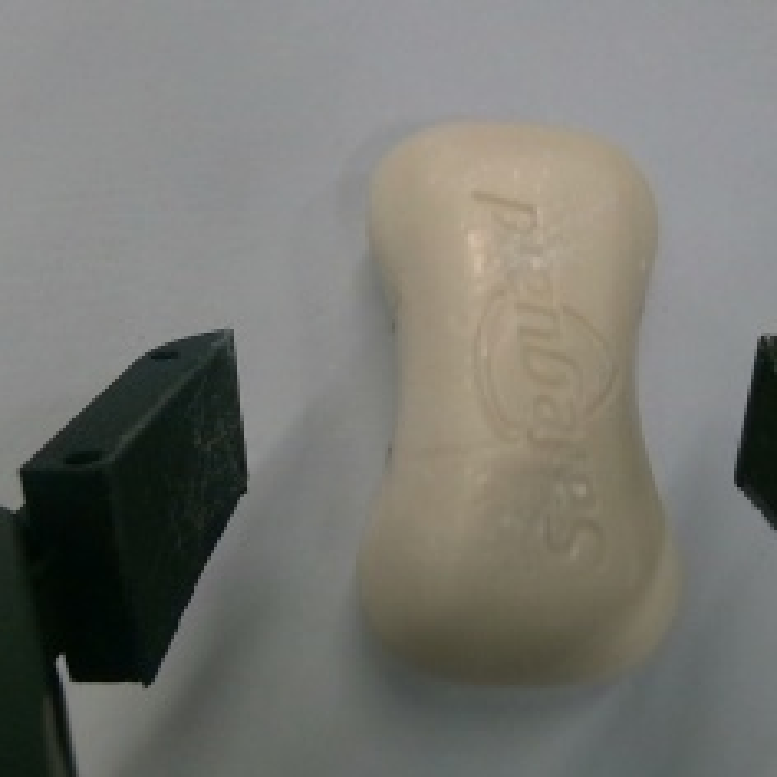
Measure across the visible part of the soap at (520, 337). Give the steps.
True size ≈ 8.8 cm
Endpoints: (520, 126), (520, 683)
Apparent size = 683 − 126 = 557 px
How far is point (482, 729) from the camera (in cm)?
12.7
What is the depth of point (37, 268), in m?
0.132
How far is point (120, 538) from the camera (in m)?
0.071
